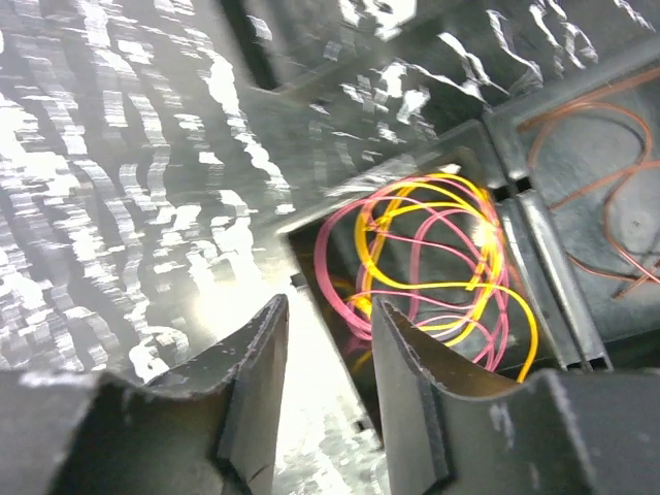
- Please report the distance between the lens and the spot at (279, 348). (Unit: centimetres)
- Maybe 12.3 cm.
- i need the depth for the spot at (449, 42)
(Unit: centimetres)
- About 24.3 cm from the camera.
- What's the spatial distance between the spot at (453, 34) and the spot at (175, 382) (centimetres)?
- My estimate is 25.1 cm.
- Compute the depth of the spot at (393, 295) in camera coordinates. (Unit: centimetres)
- Somewhere near 28.2 cm.
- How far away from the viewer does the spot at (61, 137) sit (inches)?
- About 13.5 in.
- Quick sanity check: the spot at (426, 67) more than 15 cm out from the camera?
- yes
